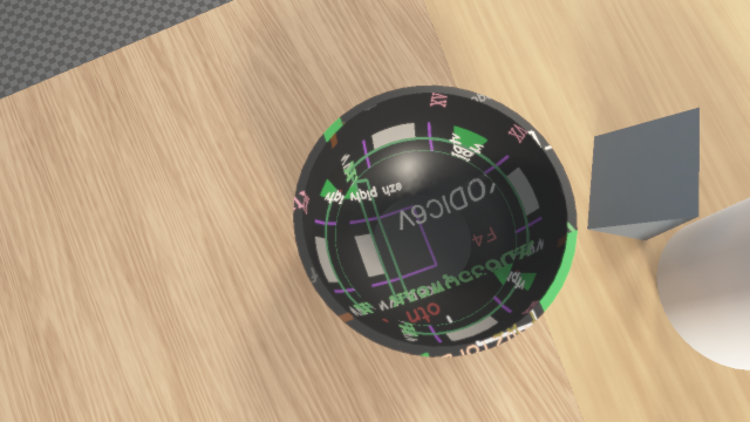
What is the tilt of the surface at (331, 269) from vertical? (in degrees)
approx. 28 deg

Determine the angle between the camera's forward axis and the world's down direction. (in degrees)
approx. 17 deg

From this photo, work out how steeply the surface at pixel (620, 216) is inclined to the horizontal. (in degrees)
approx. 55 deg

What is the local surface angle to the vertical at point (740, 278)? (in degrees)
approx. 0 deg

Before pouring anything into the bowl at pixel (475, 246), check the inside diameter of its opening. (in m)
approx. 0.131 metres

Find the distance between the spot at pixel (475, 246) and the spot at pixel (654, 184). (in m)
approx. 0.108 metres

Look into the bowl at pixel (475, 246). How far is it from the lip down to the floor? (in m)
approx. 0.064 metres

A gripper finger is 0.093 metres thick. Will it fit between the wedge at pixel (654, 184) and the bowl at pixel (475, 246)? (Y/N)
N

